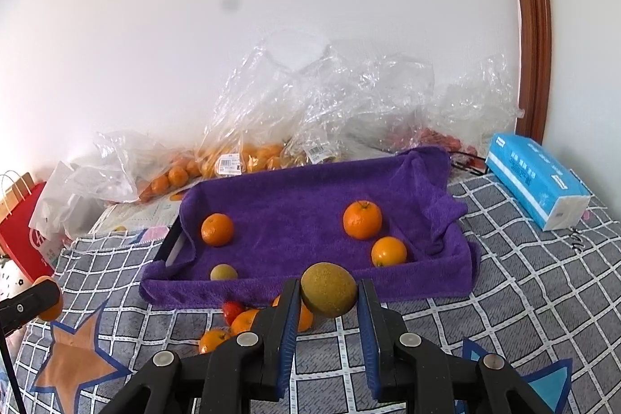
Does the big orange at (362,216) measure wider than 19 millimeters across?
Yep.
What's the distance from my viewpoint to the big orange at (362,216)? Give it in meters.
0.286 meters.
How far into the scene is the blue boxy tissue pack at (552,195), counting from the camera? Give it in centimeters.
24.0 centimeters.
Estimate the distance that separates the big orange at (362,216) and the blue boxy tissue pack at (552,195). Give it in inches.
8.9 inches.
